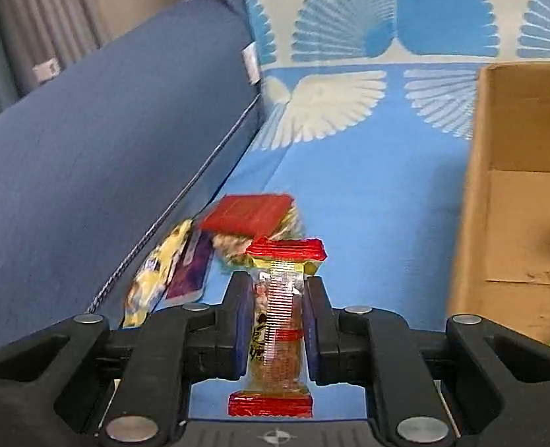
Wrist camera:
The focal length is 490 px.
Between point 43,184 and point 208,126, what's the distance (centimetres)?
23.3 cm.
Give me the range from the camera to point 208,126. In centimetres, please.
54.4 cm.
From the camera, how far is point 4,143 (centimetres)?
36.9 cm.
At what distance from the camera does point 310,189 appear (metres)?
0.508 m.
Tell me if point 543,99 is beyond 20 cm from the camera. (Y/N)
Y.
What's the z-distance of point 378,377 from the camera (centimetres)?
7.5 cm.
